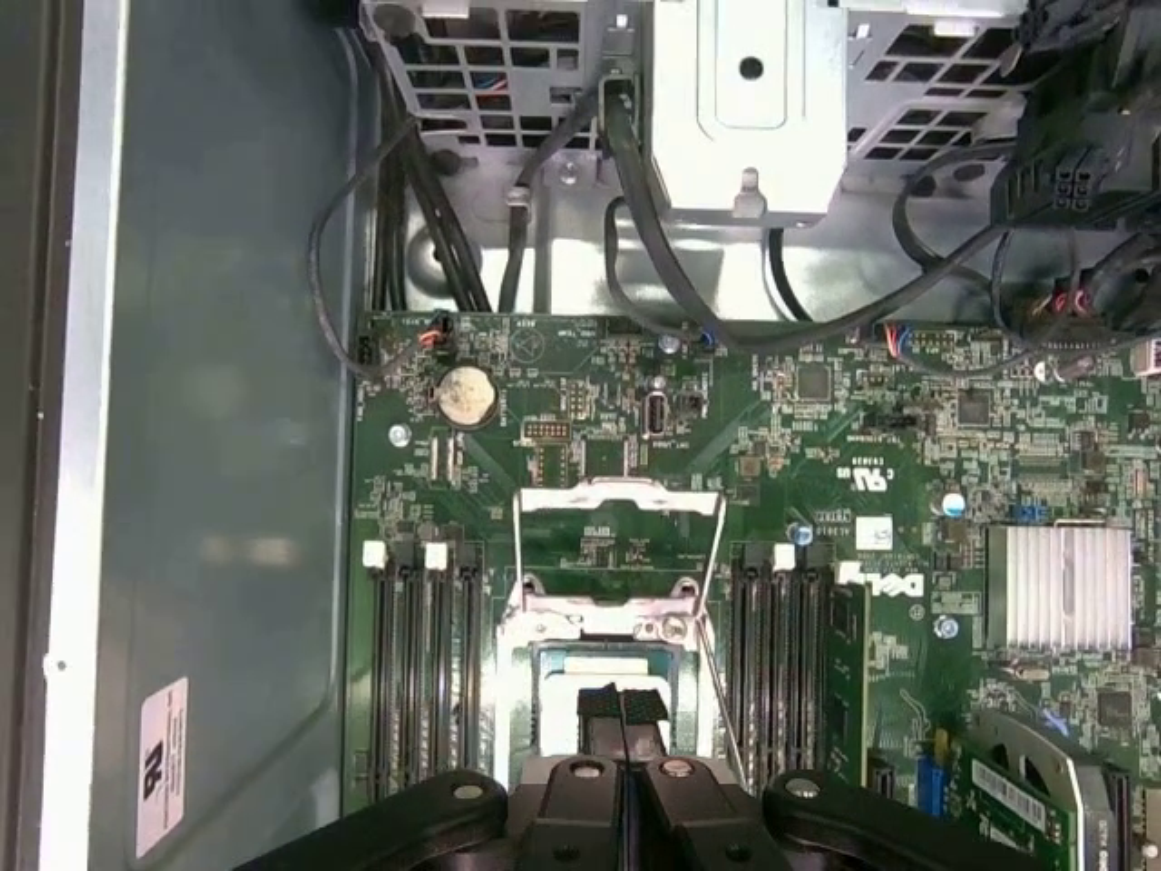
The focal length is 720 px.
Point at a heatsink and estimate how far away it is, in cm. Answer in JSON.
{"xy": [1058, 579], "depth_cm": 24.6}
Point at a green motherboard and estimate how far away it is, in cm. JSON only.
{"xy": [873, 481], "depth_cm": 25.7}
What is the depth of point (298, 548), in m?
0.21
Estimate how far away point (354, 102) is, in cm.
25.1
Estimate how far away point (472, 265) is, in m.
0.27
